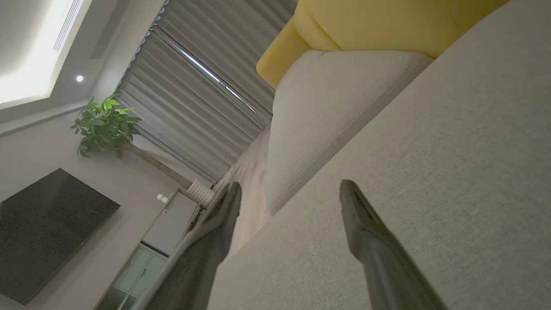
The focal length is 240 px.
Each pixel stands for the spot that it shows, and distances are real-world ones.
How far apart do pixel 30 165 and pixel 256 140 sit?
2.524 meters

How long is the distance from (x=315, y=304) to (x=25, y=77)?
3743mm

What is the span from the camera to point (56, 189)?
7.773ft

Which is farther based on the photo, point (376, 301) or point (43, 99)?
point (43, 99)

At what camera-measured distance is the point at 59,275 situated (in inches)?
77.06

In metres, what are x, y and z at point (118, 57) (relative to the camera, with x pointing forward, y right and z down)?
(3.531, -2.189, -1.352)

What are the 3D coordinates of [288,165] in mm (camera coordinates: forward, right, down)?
(672, 36, 30)

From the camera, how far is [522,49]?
0.775 ft

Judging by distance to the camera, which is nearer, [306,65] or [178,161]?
[306,65]

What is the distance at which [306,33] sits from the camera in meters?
2.008

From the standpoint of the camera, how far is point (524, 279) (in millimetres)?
124

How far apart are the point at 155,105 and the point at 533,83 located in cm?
418.4

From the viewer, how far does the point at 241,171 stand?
310.4 cm

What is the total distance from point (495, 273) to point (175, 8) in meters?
3.997

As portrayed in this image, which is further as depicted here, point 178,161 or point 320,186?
point 178,161

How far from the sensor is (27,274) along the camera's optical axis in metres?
1.747

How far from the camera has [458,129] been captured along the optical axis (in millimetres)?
231

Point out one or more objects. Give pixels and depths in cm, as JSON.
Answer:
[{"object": "seat fabric", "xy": [465, 170], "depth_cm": 19.7}, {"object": "dark screen", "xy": [33, 233], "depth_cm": 197.1}, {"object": "plant", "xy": [103, 126], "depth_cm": 300.1}]
